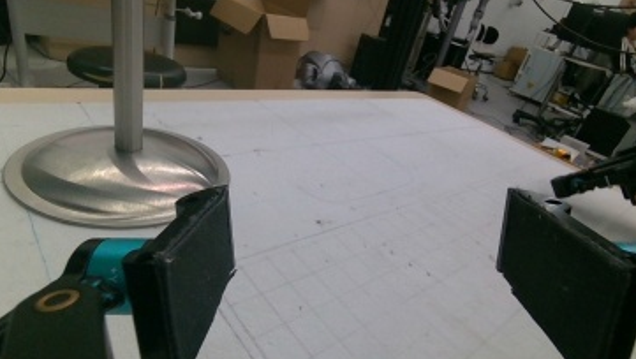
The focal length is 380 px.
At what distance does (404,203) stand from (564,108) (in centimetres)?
394.0

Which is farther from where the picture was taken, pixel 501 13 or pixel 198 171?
pixel 501 13

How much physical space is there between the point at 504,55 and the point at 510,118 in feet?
4.573

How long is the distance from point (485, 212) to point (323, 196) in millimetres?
172

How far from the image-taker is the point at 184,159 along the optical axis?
318 millimetres

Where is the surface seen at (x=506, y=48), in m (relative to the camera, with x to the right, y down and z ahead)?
(2.227, -1.550, 4.477)

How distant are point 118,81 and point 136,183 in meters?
0.070

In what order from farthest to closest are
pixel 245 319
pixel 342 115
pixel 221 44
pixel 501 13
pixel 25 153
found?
pixel 501 13 → pixel 221 44 → pixel 342 115 → pixel 25 153 → pixel 245 319

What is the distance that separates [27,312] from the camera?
0.058m

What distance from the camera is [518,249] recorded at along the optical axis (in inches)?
3.66

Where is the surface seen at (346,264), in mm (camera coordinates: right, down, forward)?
(19, 59, 261)

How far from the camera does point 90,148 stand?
291 millimetres

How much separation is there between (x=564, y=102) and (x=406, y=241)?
402.6 centimetres

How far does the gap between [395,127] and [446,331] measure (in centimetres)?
36.1

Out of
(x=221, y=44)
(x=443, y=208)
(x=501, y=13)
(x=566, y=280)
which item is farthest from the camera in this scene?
(x=501, y=13)

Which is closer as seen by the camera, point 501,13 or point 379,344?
point 379,344

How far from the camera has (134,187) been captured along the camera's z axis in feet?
0.883

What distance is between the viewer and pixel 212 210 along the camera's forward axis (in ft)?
0.282

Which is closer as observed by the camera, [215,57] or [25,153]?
[25,153]

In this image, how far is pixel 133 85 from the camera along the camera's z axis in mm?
265

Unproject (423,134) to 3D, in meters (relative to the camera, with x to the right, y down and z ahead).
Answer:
(0.152, -0.064, 0.549)

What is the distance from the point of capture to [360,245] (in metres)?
0.283

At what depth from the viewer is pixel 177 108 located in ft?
1.391
